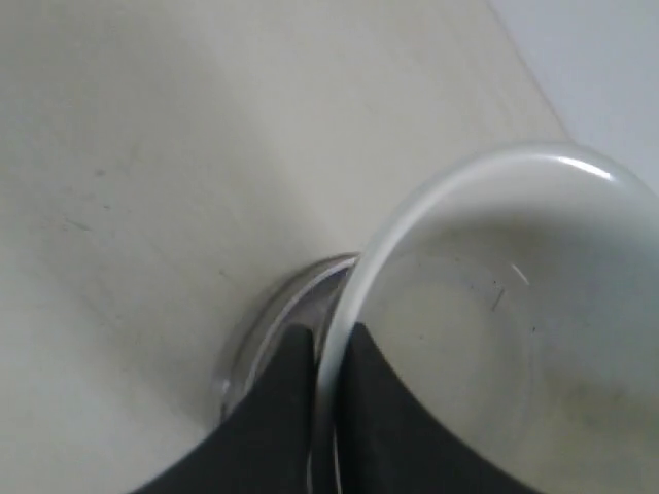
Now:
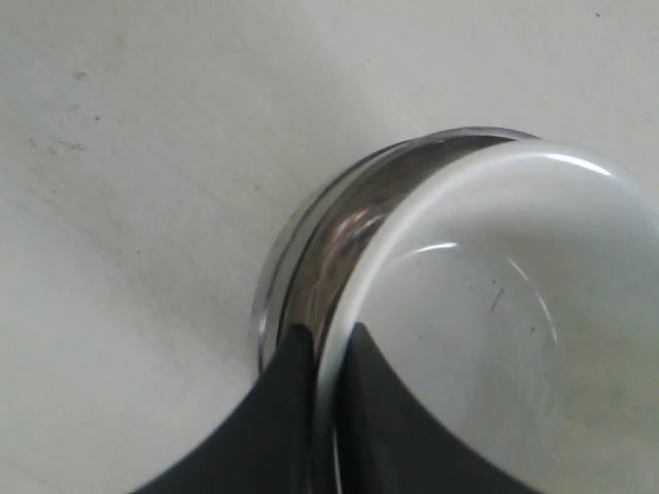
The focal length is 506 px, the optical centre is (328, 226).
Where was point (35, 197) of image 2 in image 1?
[44, 264]
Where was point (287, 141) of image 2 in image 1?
[250, 240]
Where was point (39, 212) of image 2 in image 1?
[45, 277]
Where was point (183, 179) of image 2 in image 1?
[165, 262]
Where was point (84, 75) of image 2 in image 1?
[101, 172]
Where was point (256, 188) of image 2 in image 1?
[221, 275]
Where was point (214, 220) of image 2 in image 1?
[184, 298]
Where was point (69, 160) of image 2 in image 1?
[77, 237]
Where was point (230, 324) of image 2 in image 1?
[184, 386]
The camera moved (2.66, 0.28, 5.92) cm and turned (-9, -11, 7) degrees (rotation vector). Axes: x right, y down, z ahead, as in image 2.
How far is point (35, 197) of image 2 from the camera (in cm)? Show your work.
Same point in image 1: (44, 264)
Lens distortion: small
With the camera's turn undone = (44, 264) rotated by (9, 11, -7) degrees = (163, 210)
Disparity in x = 163 - 35 = 128 px
Pixels from centre = 163 - 328 = -165 px
Depth = (focal length * move right - pixels from centre * move ahead) / disparity = (506 * 2.66 - (-165) * 5.92) / 128 = (1345.96 - (-976.8)) / 128 = 2322.76 / 128 = 18.1 cm
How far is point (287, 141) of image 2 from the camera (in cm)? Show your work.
Same point in image 1: (250, 240)
Lens distortion: small
With the camera's turn undone = (250, 240) rotated by (9, 11, -7) degrees = (345, 164)
Disparity in x = 345 - 287 = 58 px
Pixels from centre = 345 - 328 = 17 px
Depth = (focal length * move right - pixels from centre * move ahead) / disparity = (506 * 2.66 - 17 * 5.92) / 58 = (1345.96 - 100.64) / 58 = 1245.32 / 58 = 21.5 cm
